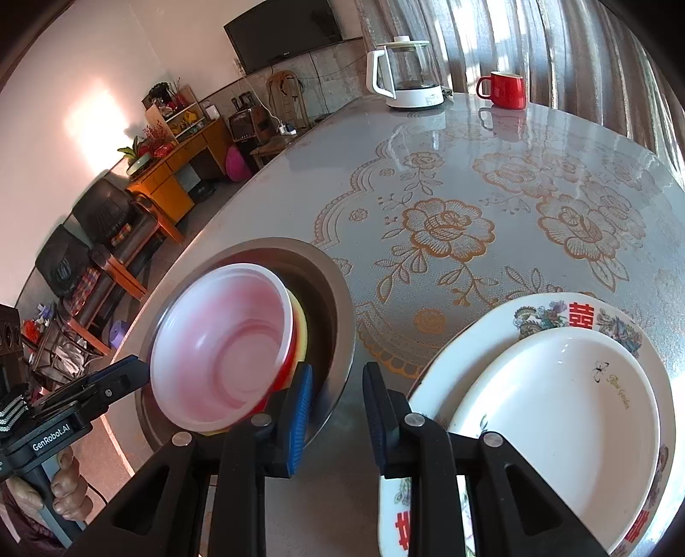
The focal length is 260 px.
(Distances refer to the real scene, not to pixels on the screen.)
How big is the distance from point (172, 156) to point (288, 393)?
2737mm

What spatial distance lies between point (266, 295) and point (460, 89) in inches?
70.39

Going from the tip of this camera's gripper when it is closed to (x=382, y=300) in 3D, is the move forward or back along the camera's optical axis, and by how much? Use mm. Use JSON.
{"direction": "forward", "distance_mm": 70}

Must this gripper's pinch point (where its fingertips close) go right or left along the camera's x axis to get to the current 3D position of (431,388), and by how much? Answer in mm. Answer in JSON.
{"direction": "right", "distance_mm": 44}

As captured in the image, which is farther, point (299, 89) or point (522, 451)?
point (299, 89)

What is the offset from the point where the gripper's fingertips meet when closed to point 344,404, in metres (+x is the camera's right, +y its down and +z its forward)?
(0.004, 0.032, 0.033)

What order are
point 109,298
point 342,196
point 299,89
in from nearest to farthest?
point 342,196, point 299,89, point 109,298

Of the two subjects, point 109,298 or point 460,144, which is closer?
point 460,144

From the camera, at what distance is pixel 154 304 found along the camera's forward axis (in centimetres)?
29.6

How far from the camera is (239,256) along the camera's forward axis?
0.198m

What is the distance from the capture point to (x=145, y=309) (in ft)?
0.975

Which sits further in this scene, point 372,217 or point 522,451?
point 372,217

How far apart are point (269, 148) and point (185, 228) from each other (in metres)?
1.186

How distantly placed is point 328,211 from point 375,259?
100 mm

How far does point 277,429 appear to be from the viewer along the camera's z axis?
7.5 cm

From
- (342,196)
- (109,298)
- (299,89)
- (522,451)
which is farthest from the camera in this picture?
(109,298)

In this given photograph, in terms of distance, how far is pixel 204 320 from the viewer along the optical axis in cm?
19.1

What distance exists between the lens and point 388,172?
1.005ft

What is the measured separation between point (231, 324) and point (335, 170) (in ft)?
0.854

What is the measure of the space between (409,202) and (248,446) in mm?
264

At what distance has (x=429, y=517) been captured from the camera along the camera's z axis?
1.64 inches

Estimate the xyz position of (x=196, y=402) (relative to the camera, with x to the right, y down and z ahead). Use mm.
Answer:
(-97, 72, 154)

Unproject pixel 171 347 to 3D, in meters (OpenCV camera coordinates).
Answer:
(-0.123, 0.036, 0.167)

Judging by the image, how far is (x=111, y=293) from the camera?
6.054 feet

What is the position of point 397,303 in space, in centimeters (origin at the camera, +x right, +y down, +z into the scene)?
(4.6, 0.3, 19.4)

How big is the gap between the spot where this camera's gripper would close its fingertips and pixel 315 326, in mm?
36

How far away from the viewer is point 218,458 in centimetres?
6.2
